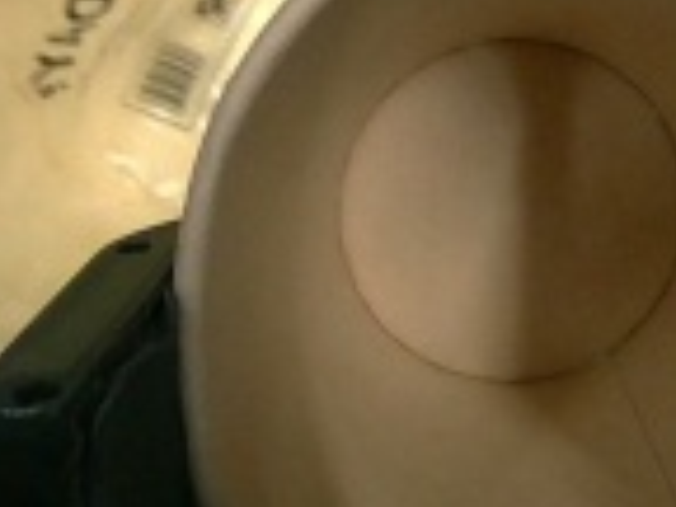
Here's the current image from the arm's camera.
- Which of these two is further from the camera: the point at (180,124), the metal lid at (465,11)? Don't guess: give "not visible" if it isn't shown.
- not visible
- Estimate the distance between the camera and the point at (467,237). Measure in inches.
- 6.0 in
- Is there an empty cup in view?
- yes
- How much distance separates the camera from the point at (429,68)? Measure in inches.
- 5.6 in
